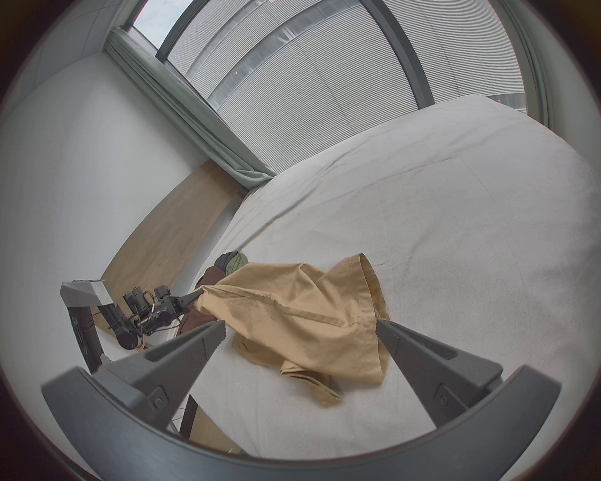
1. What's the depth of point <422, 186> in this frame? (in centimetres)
35.5 centimetres, roughly.
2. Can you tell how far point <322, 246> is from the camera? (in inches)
It's roughly 17.5 inches from the lens.
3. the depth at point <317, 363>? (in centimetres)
Somewhere near 20.0 centimetres.
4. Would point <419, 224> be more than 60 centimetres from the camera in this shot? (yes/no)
No.
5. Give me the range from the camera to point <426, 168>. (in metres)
Roughly 0.380 metres from the viewpoint.
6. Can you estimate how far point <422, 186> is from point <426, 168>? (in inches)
Around 3.5 inches.
